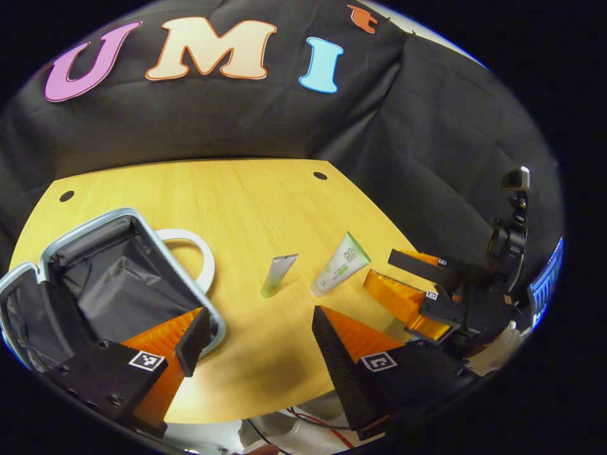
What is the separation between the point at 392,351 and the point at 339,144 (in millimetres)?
891

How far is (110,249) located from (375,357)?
416 millimetres

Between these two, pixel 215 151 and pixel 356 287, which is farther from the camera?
pixel 215 151

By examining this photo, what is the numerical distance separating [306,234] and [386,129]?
0.695 m

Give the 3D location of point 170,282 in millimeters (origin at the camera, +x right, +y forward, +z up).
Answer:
(-210, 262, -103)

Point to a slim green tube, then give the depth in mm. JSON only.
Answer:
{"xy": [278, 274], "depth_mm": 279}

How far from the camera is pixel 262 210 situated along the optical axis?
1.601 ft

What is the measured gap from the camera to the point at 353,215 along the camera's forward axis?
61.5cm

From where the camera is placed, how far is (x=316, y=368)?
25.6cm

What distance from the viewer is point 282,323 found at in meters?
0.299

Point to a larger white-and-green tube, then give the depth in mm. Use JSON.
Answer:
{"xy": [343, 264], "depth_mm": 284}

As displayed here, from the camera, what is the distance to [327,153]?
836mm

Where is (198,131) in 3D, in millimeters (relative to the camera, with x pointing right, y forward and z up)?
(-294, 475, 331)

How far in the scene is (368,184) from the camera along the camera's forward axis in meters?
0.942

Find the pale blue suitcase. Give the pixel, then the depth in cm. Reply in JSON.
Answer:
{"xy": [112, 284], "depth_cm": 20.4}

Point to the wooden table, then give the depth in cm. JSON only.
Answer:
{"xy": [238, 196], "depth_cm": 49.9}

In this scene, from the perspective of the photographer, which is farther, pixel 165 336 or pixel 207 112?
pixel 207 112

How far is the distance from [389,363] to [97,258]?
42.9cm

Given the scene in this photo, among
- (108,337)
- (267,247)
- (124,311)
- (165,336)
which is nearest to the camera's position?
(165,336)

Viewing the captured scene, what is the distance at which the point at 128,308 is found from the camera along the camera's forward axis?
196 mm

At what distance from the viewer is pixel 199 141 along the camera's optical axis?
0.505 metres
